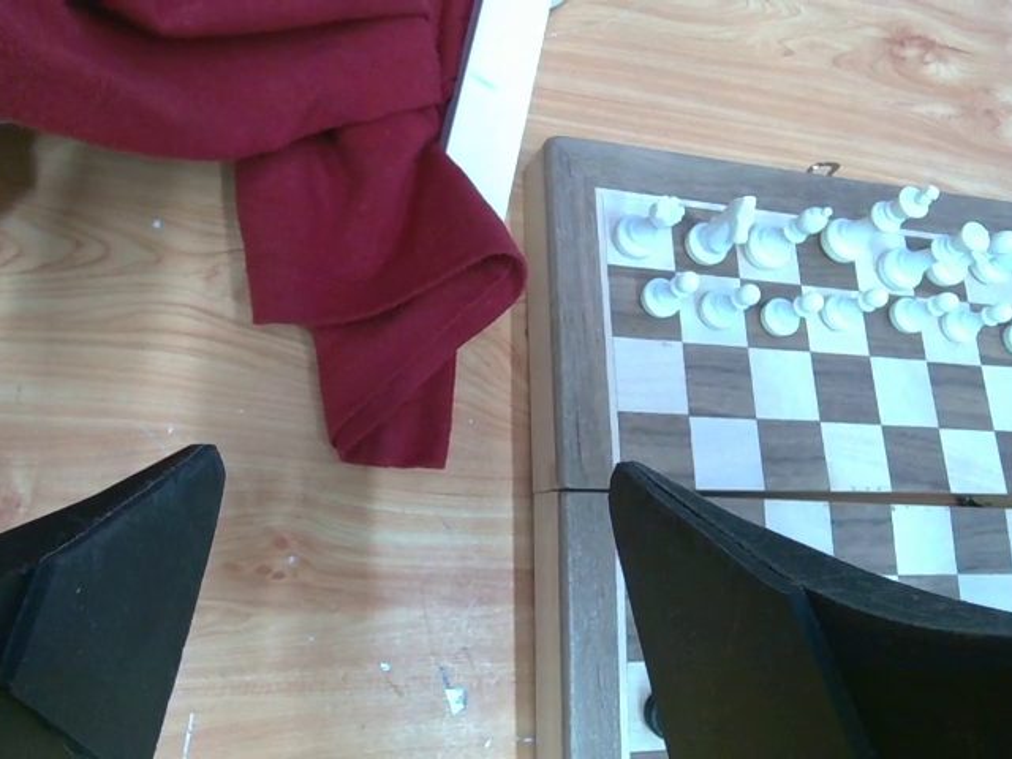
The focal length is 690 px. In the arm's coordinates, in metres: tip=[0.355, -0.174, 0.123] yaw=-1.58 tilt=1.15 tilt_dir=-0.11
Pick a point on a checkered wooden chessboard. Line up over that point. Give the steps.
Checkered wooden chessboard: at (989, 557)
Going straight down, the gripper lands at: (345, 511)
Offset right in the image ≈ 0.269 m
Offset up in the image ≈ -0.011 m
Image right, in the arm's axes = (cos(yaw), sin(yaw)) = (cos(-1.58), sin(-1.58)) = (-0.009, -1.000)
Image up, in the arm's axes = (-sin(yaw), cos(yaw)) = (1.000, -0.009)
Move = offset right × image right + offset up × image up = 0.269 × (-0.009, -1.000) + (-0.011) × (1.000, -0.009) = (-0.013, -0.269) m
New position = tip + move = (0.355, -0.174) + (-0.013, -0.269) = (0.342, -0.443) m
Length of the move = √((-0.013)² + (-0.269)²) = 0.269 m
Lined up before the move (within 0.02 m)? 0.269 ≥ 0.02, so no
